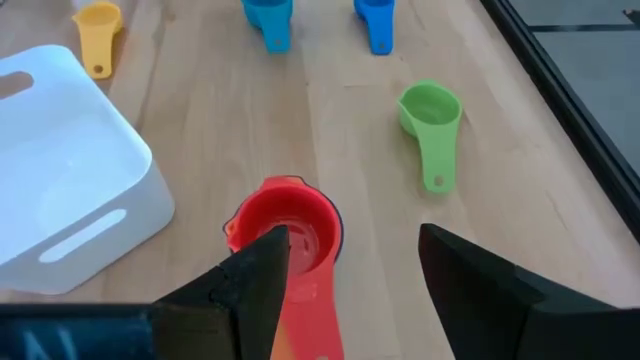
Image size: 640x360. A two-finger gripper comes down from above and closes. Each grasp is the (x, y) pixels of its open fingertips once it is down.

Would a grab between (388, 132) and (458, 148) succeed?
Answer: Yes

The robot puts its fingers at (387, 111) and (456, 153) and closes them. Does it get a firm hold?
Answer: Yes

